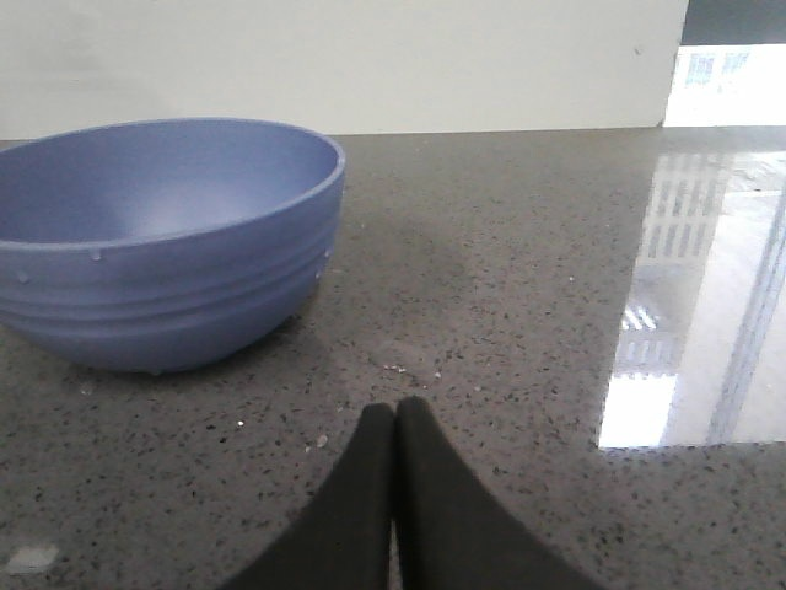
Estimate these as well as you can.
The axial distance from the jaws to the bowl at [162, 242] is 6.9 cm.
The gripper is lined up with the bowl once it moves 6.7 cm to the left and 2.0 cm up.
